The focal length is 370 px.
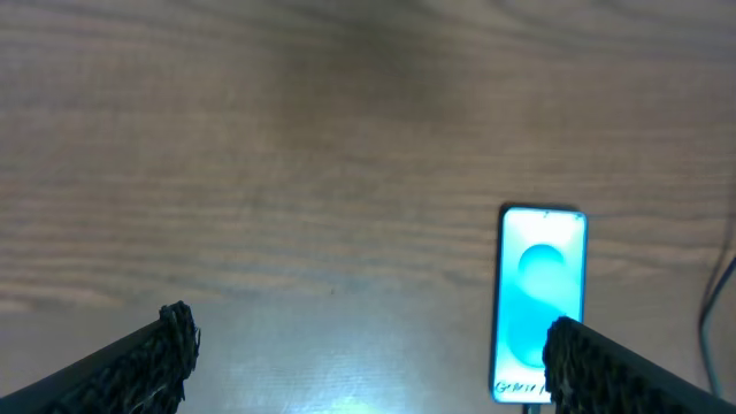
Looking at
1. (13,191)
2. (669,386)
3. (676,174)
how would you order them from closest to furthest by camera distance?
(669,386) → (13,191) → (676,174)

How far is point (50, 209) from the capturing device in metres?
0.268

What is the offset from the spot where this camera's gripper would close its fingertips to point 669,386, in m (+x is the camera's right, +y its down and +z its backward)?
(0.052, -0.003, 0.033)

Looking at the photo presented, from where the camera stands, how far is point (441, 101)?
30.8 centimetres

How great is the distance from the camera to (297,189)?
0.291 meters

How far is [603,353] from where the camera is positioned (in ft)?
0.249

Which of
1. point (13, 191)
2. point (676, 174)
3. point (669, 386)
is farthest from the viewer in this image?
point (676, 174)

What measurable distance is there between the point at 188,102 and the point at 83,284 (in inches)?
6.04

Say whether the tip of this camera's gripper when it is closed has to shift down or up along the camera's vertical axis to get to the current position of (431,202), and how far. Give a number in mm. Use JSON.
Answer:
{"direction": "up", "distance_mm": 38}

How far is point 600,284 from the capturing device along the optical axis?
0.320 m

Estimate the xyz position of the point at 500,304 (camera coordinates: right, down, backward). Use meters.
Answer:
(0.105, 0.078, -0.301)

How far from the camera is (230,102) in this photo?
0.940 ft

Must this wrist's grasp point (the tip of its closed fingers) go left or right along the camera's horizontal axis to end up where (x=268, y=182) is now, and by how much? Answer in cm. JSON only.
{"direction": "left", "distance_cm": 7.7}

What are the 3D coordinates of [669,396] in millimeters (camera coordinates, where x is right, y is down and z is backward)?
(49, 31, -61)

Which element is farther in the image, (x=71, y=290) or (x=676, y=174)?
(x=676, y=174)

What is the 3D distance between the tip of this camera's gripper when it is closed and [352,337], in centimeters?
20.8

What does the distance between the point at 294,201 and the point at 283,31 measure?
0.135 meters

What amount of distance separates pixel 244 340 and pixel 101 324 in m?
0.102

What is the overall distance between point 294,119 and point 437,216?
5.41 inches

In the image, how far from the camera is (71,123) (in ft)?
0.892

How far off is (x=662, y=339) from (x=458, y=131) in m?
0.259

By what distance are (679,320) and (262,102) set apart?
1.323 ft

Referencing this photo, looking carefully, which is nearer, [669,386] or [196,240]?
[669,386]

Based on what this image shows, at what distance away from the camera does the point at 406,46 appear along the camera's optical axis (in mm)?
306

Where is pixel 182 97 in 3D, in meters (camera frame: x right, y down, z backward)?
(-0.143, -0.084, -0.282)

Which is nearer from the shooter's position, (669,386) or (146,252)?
(669,386)

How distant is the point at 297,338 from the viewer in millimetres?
286
